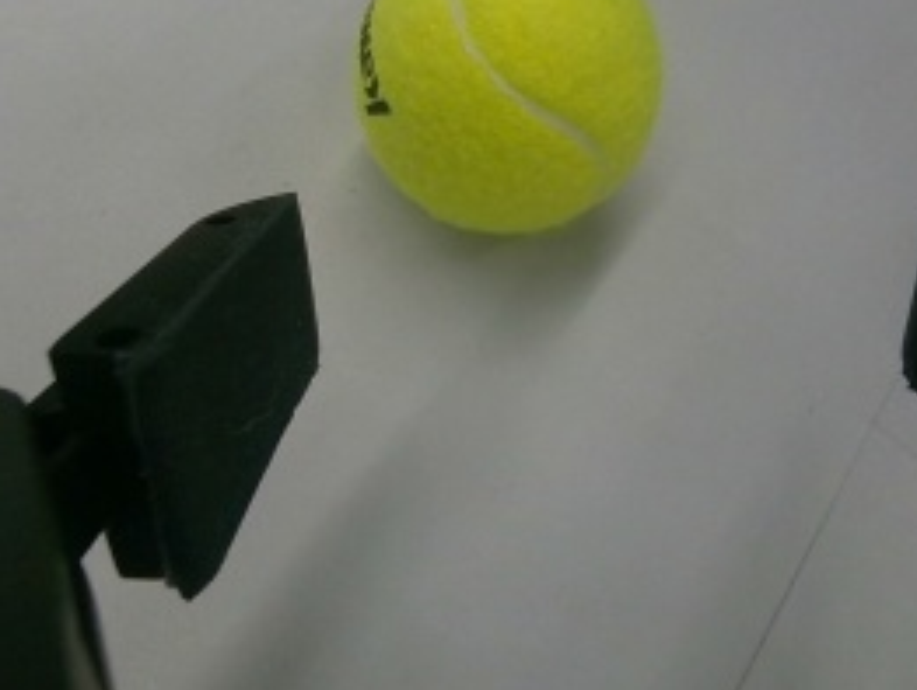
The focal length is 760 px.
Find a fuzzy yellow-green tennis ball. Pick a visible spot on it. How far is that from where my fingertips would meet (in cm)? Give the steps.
Where the fingertips would meet: pixel (596, 272), depth ≈ 10.8 cm
Fuzzy yellow-green tennis ball: pixel (509, 54), depth ≈ 13.8 cm
Ahead = object depth - fingertip depth = 13.8 - 10.8 = 3.0 cm
Right of the fingertips ≈ -1.5 cm
Down from the fingertips ≈ -4.1 cm
Distance = sqrt(ahead^2 + right^2 + down^2) = sqrt(3.0^2 + (-1.5)^2 + (-4.1)^2) = 5.3 cm
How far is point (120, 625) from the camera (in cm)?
13.4
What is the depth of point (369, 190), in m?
0.185
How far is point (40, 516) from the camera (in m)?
0.056
